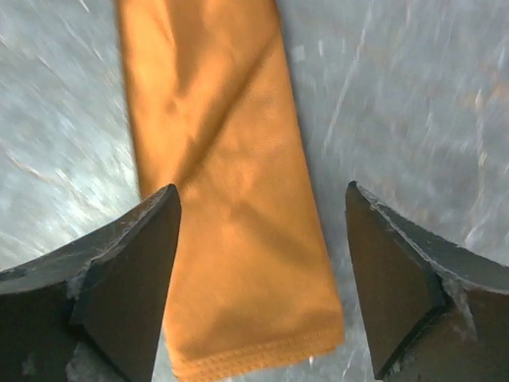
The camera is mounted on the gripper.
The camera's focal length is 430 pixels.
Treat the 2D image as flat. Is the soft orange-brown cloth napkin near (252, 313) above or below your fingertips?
below
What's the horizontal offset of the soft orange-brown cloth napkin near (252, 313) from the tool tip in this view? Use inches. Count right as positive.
-0.2
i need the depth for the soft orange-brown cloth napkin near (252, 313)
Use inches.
8.3
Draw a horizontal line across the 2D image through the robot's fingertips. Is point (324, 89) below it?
no
